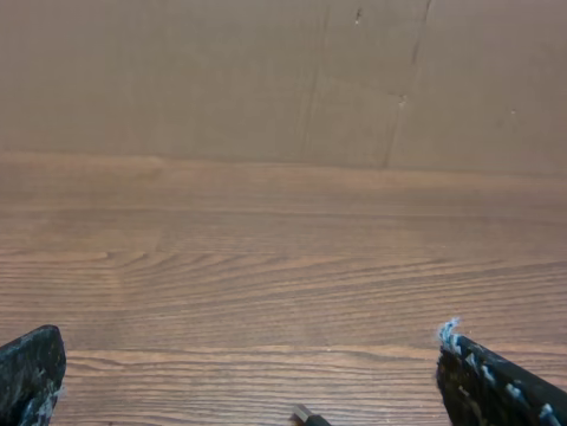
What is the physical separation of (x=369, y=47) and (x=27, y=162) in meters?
0.522

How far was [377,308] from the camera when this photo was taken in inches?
14.19

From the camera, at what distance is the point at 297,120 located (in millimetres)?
605

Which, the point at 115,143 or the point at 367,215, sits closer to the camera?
the point at 367,215

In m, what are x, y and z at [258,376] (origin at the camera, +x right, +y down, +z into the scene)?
(-0.019, 0.120, 0.280)

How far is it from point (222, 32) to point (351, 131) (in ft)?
0.819

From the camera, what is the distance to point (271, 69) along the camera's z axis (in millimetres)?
561

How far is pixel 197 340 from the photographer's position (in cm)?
30.1

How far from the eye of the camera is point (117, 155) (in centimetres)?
58.2

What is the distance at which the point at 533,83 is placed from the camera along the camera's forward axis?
0.638 metres

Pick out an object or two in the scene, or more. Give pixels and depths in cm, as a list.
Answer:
- brown cardboard wall (256, 71): 56.0 cm

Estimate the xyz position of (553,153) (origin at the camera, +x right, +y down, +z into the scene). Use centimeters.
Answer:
(47.8, -10.6, 71.0)

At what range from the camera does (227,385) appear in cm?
27.1

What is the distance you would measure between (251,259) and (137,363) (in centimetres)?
15.7

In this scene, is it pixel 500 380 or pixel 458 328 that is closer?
pixel 500 380

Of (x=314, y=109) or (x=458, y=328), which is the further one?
(x=314, y=109)

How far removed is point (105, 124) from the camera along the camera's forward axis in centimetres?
56.1

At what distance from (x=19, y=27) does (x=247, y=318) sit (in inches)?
19.18
